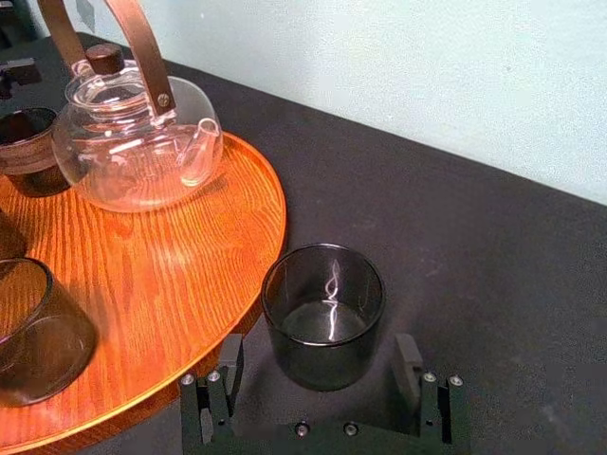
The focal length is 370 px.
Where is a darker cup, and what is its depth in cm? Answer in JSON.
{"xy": [323, 289], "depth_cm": 25.1}
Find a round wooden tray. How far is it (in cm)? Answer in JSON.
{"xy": [165, 280], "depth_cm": 27.8}
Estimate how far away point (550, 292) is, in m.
0.251
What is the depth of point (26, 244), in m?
0.311
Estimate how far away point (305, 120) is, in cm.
43.1
